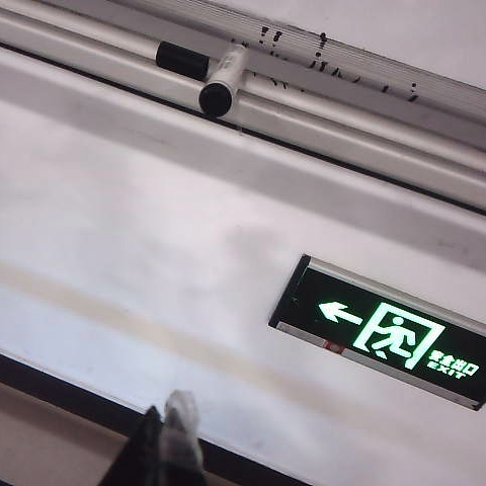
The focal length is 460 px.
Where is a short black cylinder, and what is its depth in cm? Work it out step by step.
Pixel: (181, 60)
Edges: (156, 52), (208, 69)
Apparent size = sqrt((208 - 156)^2 + (69 - 52)^2) = 55 px
Real size ≈ 3.4 cm
Depth = focal length * real size / apparent size = 460 * 3.4 / 55 = 28.4 cm
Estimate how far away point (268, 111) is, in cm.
26.5
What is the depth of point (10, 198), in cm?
65.4
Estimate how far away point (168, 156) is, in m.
0.541
